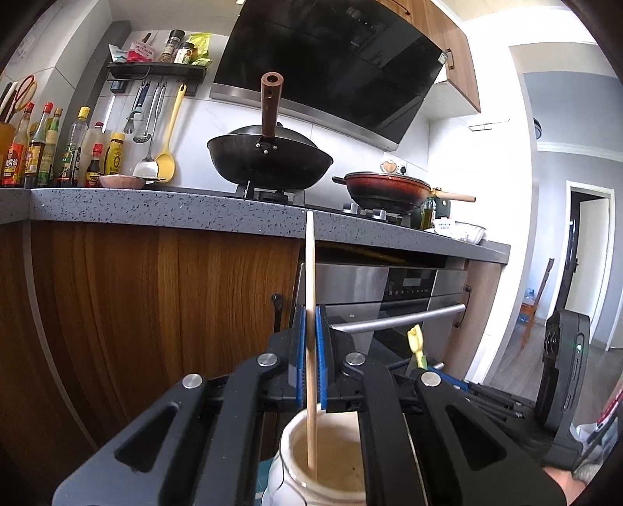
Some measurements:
Q1. When you look at this photo, can you tell me which of the two, pixel (172, 241) or pixel (231, 278), is positioned farther away from the camera that took it? Tell me briefly.
A1. Pixel (231, 278) lies farther out.

Q2. What's the range from the camera to pixel (328, 387) in cm? Tell me briefly.
A2. The depth is 6.7 centimeters.

Q3. depth check: pixel (446, 159) vs pixel (148, 179), which is farther
Tell me briefly.
A3. Looks like pixel (446, 159).

